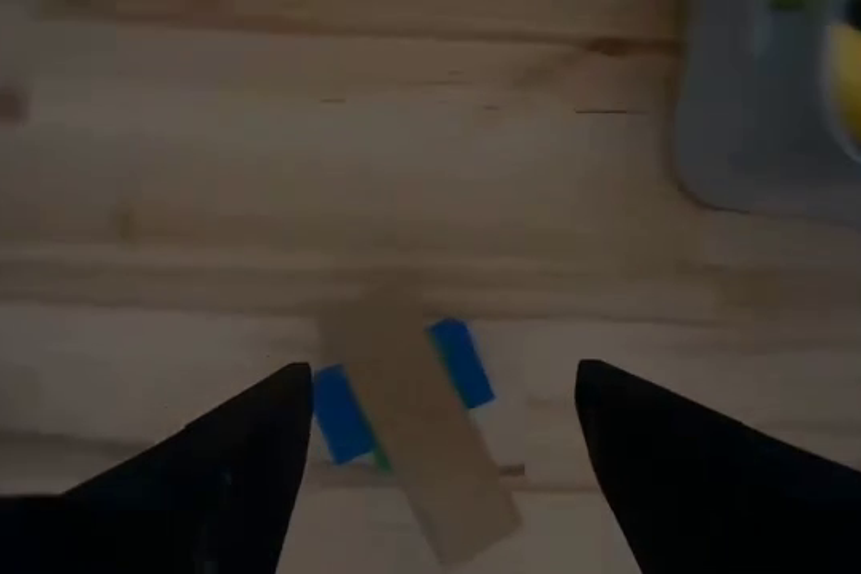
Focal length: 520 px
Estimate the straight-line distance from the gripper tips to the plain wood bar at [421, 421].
37 millimeters.

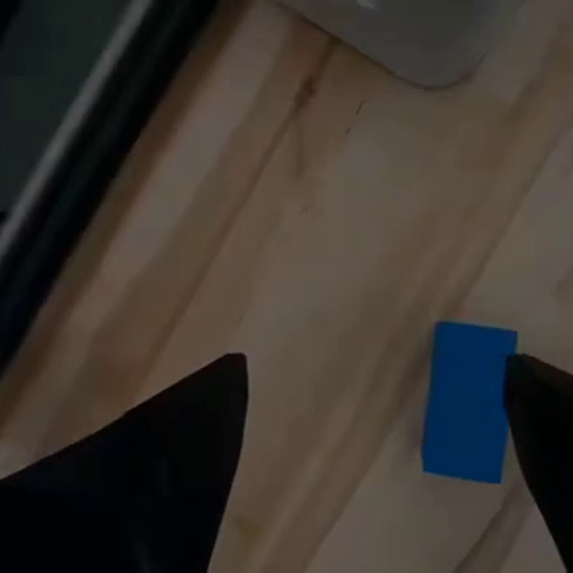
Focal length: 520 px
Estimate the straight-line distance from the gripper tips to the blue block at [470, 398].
106 millimeters.

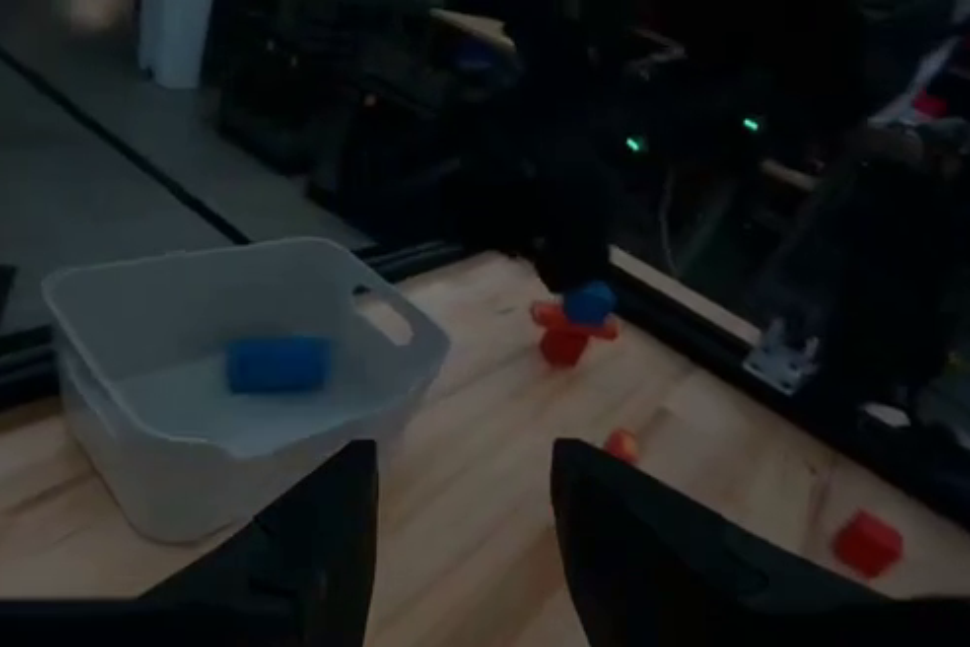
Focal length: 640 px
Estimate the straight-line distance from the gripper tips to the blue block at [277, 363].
320 millimeters.

